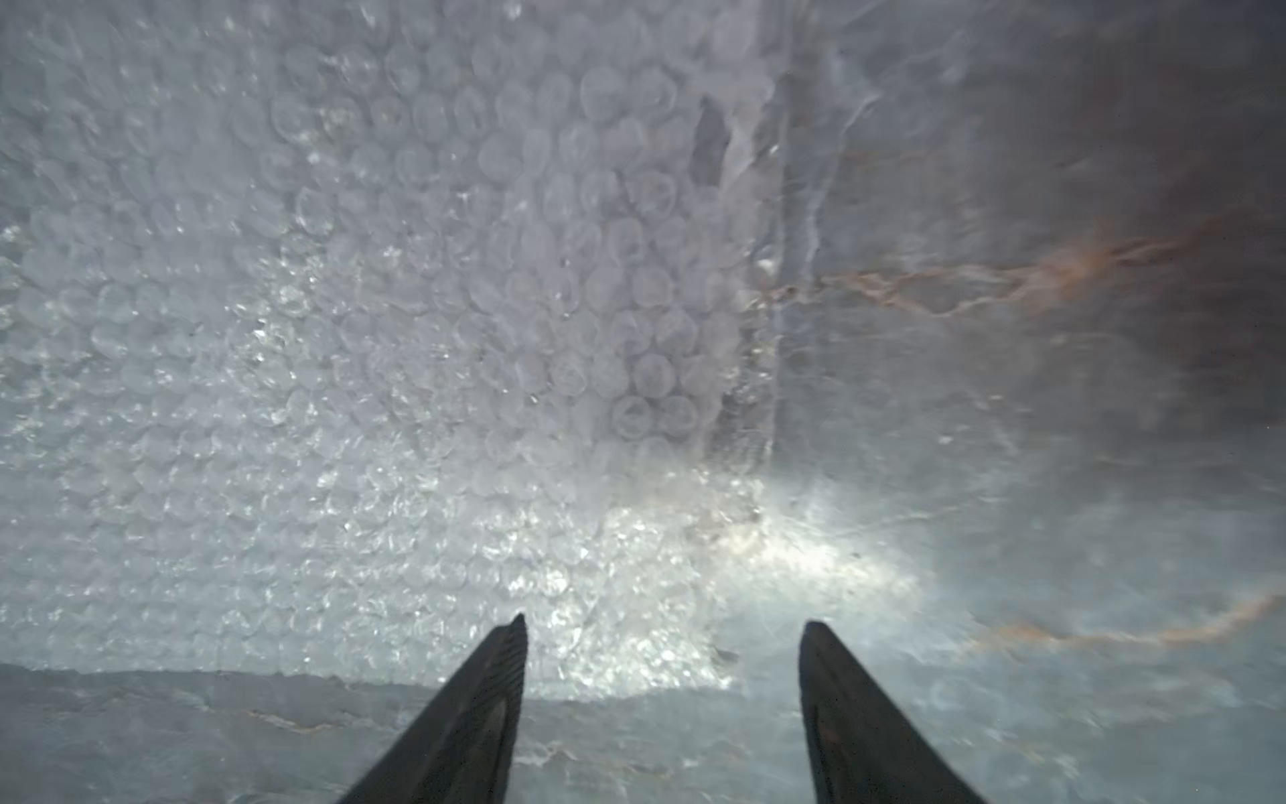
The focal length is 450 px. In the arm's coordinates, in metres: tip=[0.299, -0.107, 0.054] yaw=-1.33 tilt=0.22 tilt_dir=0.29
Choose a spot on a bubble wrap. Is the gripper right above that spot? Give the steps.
Bubble wrap: pixel (377, 260)
Where the gripper would land: (645, 534)
Offset right in the picture: about -0.070 m
Offset up in the picture: about 0.075 m
Picture right, in the arm's axes = (cos(yaw), sin(yaw)) = (cos(-1.33), sin(-1.33)) = (0.238, -0.971)
Picture up, in the arm's axes = (-sin(yaw), cos(yaw)) = (0.971, 0.238)
Move = offset right * picture right + offset up * picture up = -0.070 * (0.238, -0.971) + 0.075 * (0.971, 0.238) = (0.056, 0.086) m
Goal = tip + move = (0.299, -0.107) + (0.056, 0.086) = (0.355, -0.021) m
Length of the move = sqrt(0.056^2 + 0.086^2) = 0.103 m
Lined up (within 0.02 m)? 0.103 >= 0.02, so no
